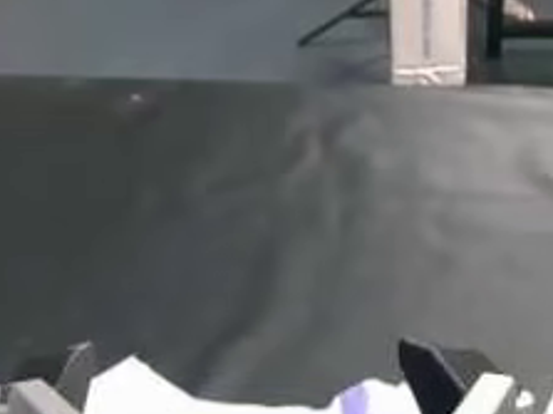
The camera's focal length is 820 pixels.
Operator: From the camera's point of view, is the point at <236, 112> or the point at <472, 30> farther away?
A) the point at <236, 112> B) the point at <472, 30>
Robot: B
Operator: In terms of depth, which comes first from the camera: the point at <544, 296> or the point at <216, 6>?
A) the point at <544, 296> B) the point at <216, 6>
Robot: A
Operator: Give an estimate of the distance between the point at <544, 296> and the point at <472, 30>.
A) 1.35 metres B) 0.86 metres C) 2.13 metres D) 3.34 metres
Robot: C
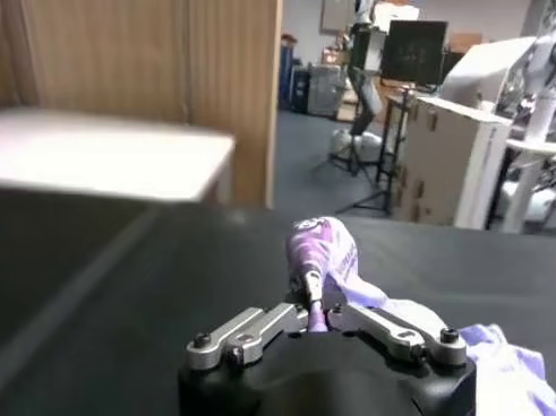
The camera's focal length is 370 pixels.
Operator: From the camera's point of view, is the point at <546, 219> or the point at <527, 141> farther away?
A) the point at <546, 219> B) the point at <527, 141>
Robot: A
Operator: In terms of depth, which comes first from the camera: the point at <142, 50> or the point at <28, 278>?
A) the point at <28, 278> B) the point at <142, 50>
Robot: A
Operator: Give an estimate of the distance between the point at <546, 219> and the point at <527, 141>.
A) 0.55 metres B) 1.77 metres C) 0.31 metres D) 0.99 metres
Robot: B
